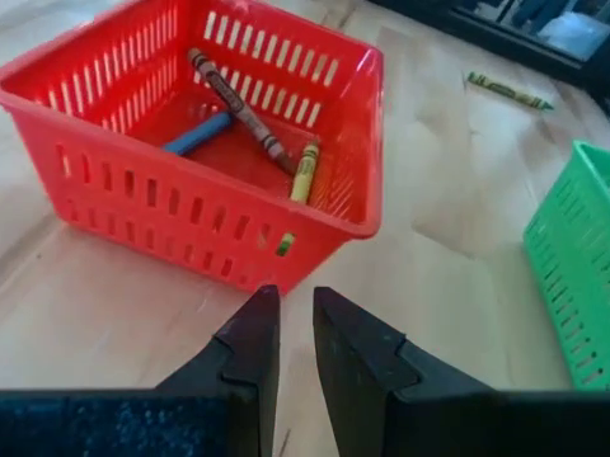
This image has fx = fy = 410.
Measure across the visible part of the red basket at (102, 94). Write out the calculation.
True span ≈ 11.2 cm
Opposite edges: (19, 58), (381, 194)
Apparent span = √((381 - 19)² + (194 - 58)²) = 387 px
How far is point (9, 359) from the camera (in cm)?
11.7
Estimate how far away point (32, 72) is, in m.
0.121
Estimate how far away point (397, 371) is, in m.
0.063
